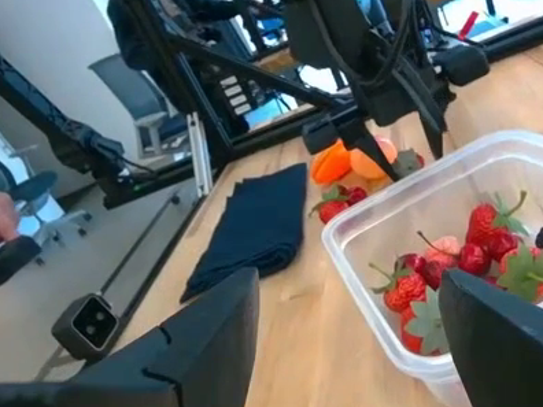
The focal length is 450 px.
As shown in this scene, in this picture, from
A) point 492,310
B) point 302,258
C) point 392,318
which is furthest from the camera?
point 302,258

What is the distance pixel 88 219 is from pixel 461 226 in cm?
497.8

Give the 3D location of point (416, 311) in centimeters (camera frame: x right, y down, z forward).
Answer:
(8.6, 6.5, 25.9)

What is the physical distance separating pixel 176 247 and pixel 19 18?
13.336 feet

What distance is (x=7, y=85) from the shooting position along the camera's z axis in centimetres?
77.1

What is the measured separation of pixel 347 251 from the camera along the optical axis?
0.32m

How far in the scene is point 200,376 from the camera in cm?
6.4

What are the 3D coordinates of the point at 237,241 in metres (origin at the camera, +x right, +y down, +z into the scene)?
(-0.037, 0.044, 0.517)

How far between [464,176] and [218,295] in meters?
0.28

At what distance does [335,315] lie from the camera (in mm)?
351

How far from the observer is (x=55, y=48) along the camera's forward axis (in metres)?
3.83

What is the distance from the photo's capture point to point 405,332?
0.26 m

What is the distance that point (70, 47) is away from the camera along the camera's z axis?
3776mm

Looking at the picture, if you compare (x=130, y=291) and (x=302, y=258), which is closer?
(x=302, y=258)

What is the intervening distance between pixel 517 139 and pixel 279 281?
24.5 centimetres

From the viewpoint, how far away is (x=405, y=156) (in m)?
0.45

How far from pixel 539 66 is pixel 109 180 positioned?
0.79 metres

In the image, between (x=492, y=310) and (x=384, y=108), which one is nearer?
(x=492, y=310)

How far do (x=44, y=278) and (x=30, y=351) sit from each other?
1.15m

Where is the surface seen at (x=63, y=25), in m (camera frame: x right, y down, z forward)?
(-1.628, -1.409, 3.742)

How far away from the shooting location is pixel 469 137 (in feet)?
1.63

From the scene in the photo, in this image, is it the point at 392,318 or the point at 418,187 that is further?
the point at 418,187

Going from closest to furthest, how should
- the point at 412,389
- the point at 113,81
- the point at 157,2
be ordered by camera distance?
1. the point at 412,389
2. the point at 157,2
3. the point at 113,81
